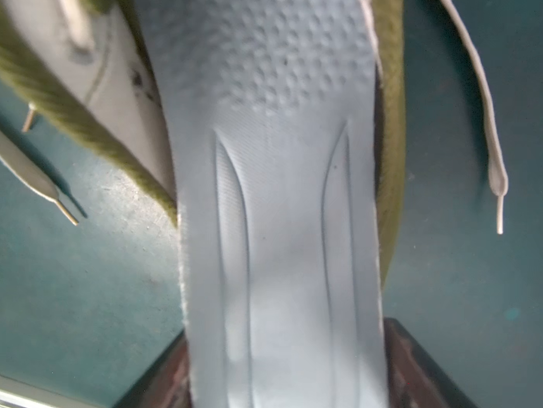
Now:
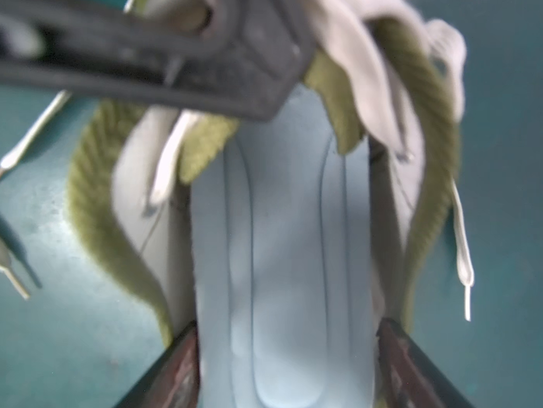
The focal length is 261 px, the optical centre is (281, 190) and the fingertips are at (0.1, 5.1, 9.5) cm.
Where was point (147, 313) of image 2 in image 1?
[173, 237]
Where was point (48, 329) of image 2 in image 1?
[98, 251]
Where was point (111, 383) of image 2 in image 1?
[154, 297]
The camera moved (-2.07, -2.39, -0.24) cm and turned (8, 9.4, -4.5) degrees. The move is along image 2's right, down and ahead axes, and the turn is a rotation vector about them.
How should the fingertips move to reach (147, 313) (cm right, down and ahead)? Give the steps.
In image 1: (173, 237)
Lens distortion: small, but non-square pixels can throw off triangulation
Depth by eye ≈ 15.6 cm
Right of the camera ≈ -8.1 cm
Down from the camera ≈ 6.9 cm
From the fingertips = (right, down, depth) − fingertips = (-8.1, 6.9, 15.6) − (0.1, 5.1, 9.5) = (-8.2, 1.8, 6.1) cm
Between the fingers? no
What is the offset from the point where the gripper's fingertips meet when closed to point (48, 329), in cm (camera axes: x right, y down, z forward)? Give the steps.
In image 1: (98, 251)
Lens distortion: small, but non-square pixels can throw off triangulation
Depth by eye ≈ 15.1 cm
Right of the camera ≈ -13.6 cm
Down from the camera ≈ 7.5 cm
From the fingertips = (right, down, depth) − fingertips = (-13.6, 7.5, 15.1) − (0.1, 5.1, 9.5) = (-13.7, 2.4, 5.6) cm
Between the fingers? no
